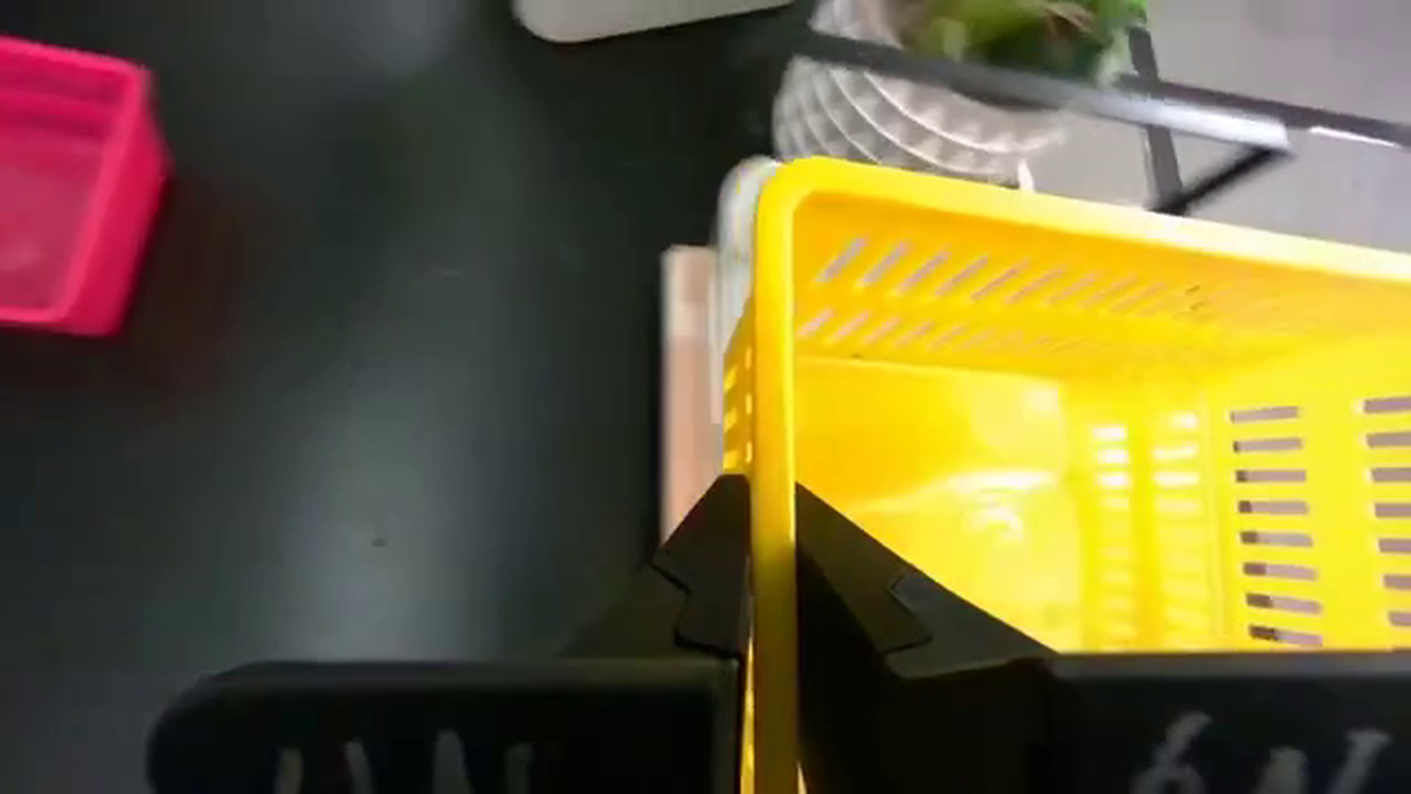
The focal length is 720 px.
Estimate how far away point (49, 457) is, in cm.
29.8
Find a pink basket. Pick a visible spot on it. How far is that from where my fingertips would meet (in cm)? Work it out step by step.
Where the fingertips would meet: at (776, 521), depth ≈ 10.9 cm
Pink basket: at (80, 142), depth ≈ 32.7 cm
Ahead = object depth - fingertip depth = 32.7 - 10.9 = 21.8 cm
Right of the fingertips ≈ -29.8 cm
Down from the fingertips ≈ -13.7 cm
Distance = sqrt(ahead^2 + right^2 + down^2) = sqrt(21.8^2 + (-29.8)^2 + (-13.7)^2) = 39.4 cm
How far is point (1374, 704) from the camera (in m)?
0.04
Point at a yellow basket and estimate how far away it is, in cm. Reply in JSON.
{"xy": [1081, 387], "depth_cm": 19.1}
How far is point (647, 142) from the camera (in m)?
0.40
